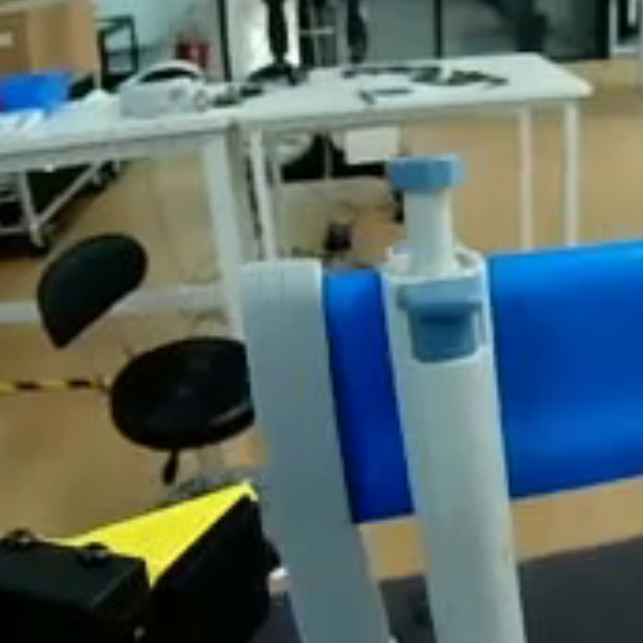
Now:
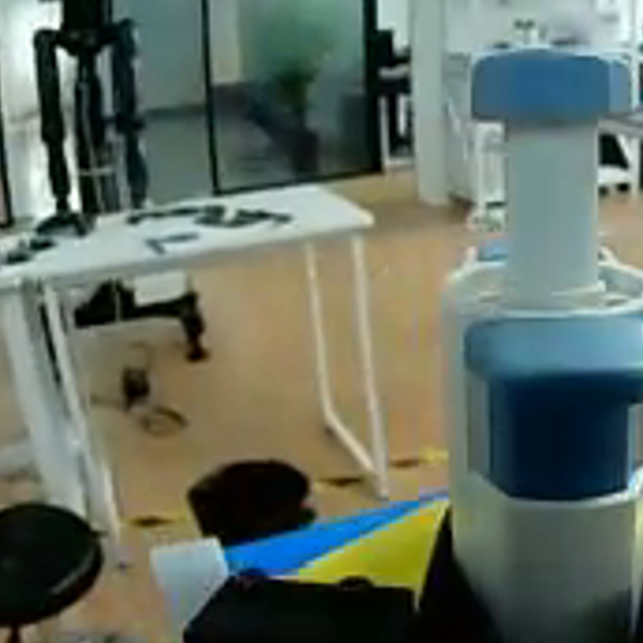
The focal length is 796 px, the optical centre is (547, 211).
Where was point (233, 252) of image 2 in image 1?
[446, 110]
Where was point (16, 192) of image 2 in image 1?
[236, 54]
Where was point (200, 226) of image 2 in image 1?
[414, 82]
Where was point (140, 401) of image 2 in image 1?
[340, 255]
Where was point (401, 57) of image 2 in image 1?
out of view
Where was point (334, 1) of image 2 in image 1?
out of view
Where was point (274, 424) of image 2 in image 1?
hidden
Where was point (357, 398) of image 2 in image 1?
hidden
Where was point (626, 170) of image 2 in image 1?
out of view
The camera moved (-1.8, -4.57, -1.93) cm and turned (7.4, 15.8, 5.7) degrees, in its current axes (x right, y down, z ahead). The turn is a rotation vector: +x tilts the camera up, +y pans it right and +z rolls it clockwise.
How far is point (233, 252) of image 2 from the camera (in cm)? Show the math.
Same point in image 1: (446, 110)
Lens distortion: too large to triangulate
Depth ≈ 157.5 cm
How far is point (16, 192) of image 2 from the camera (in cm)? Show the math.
Same point in image 1: (236, 54)
Lens distortion: too large to triangulate
Depth ≈ 464.6 cm
